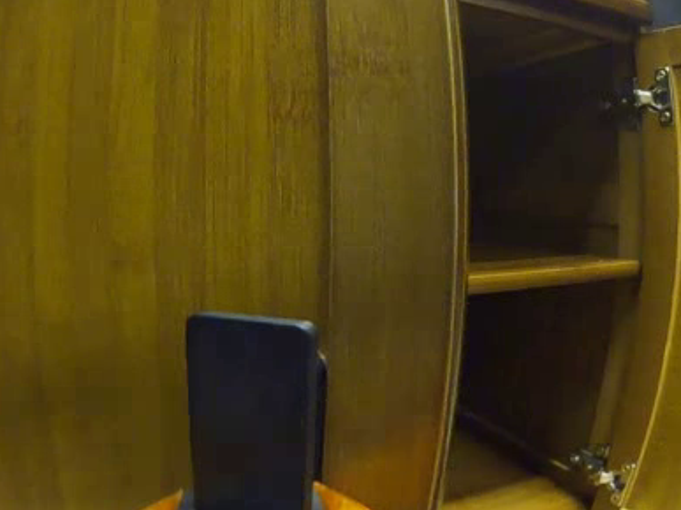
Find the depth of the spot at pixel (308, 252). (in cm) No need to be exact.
16 cm from the camera.

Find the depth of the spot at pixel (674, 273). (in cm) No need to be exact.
38 cm from the camera.

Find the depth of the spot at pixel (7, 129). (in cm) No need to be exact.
19 cm from the camera.

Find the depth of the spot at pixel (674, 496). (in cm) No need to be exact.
38 cm from the camera.

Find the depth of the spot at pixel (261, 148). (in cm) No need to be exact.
16 cm from the camera.

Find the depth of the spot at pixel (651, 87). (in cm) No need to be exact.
38 cm from the camera.

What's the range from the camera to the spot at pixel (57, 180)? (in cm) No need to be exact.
The camera is 18 cm from the spot at pixel (57, 180).

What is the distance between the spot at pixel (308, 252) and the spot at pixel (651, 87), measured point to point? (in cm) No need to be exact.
Roughly 37 cm.

